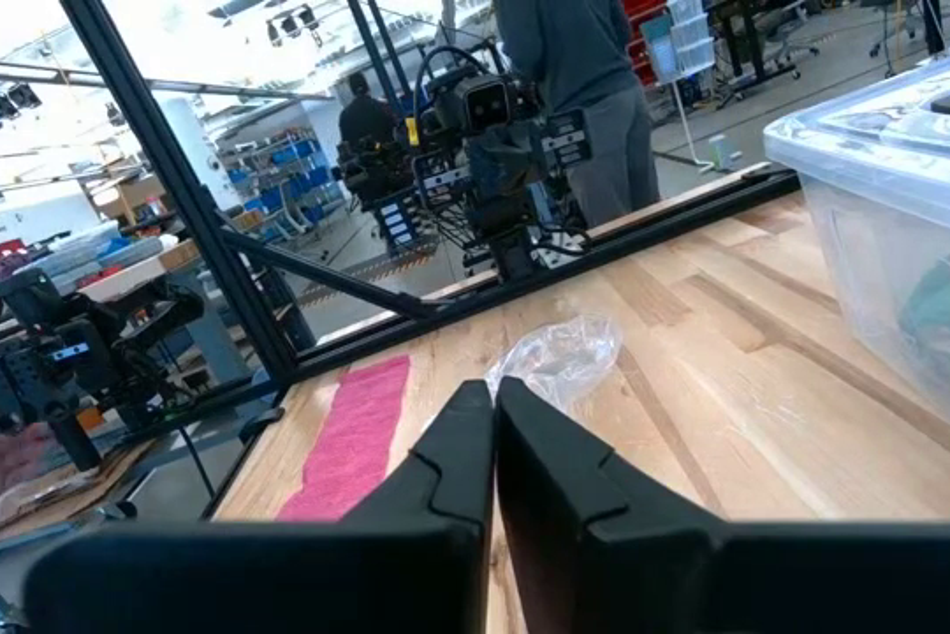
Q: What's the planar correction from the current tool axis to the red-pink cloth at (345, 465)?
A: left: 9.3 cm; down: 23.9 cm
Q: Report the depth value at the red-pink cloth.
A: 49.1 cm
